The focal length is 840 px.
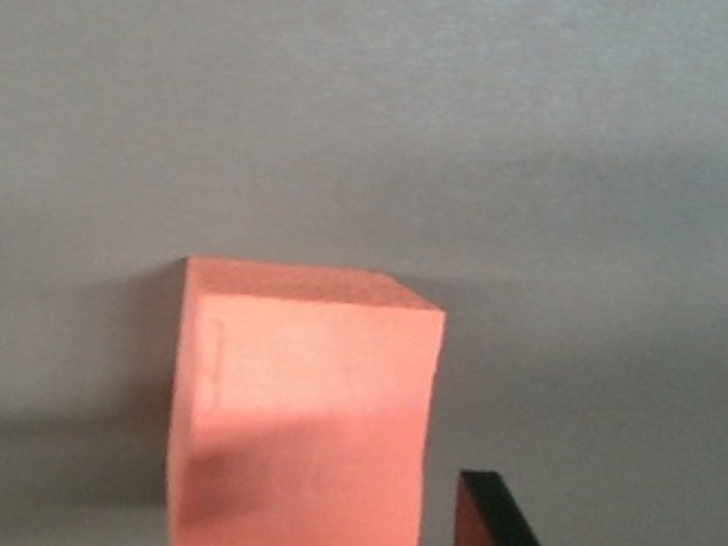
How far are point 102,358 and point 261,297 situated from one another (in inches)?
2.90

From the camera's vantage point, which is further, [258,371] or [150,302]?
[150,302]

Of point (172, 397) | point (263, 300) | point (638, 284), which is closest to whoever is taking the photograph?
point (263, 300)

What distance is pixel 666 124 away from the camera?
0.271 meters

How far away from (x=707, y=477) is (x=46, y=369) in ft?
0.704

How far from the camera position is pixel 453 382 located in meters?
0.268

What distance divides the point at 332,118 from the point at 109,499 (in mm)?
131

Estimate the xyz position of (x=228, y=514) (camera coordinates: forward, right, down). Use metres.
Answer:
(0.196, -0.031, 0.055)

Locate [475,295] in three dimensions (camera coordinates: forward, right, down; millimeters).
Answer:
(265, 33, 6)

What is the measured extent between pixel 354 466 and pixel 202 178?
92mm

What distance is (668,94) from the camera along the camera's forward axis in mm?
270

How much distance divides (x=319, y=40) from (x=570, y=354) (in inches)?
4.95

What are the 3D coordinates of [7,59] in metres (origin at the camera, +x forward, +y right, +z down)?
(0.220, -0.099, -0.059)

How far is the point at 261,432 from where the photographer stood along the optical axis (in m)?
0.194

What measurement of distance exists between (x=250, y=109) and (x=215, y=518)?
112 mm

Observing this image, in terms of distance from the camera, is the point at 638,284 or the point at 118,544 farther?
the point at 638,284

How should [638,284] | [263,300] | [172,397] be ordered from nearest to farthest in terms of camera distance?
1. [263,300]
2. [172,397]
3. [638,284]

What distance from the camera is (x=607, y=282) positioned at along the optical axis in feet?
0.903

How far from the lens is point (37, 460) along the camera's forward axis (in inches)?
9.47

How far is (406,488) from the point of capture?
205mm

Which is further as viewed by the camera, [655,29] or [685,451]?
[685,451]

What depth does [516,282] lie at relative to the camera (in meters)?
0.268

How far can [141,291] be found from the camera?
9.44 inches
